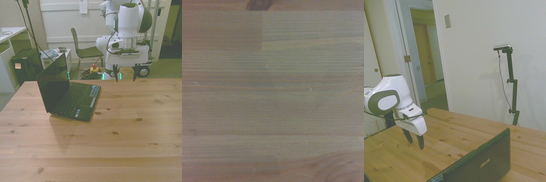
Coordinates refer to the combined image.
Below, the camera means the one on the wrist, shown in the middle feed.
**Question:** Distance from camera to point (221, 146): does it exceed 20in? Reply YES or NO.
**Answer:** NO

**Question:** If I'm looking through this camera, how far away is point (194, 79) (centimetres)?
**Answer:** It's about 24.7cm away.

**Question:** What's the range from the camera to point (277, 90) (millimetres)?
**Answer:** The camera is 246mm from point (277, 90).

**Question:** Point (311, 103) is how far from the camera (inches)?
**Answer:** Approximately 9.6in.

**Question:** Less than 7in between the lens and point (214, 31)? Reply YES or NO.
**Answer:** NO

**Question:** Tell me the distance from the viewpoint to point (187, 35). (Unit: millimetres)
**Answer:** It's roughly 254mm from the lens.

